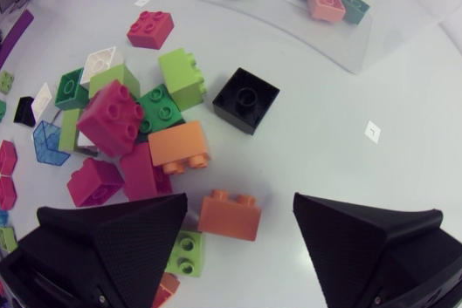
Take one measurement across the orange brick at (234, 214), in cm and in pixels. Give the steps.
True size ≈ 3.1 cm
Edges: (201, 208), (259, 220)
Apparent size = sqrt((259 - 201)^2 + (220 - 208)^2) = 59 px
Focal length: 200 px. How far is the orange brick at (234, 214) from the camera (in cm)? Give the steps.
Depth = focal length * true size / apparent size = 200 * 3.1 / 59 = 10.5 cm
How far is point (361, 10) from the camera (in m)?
0.091
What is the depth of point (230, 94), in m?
0.127
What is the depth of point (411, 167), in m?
0.144
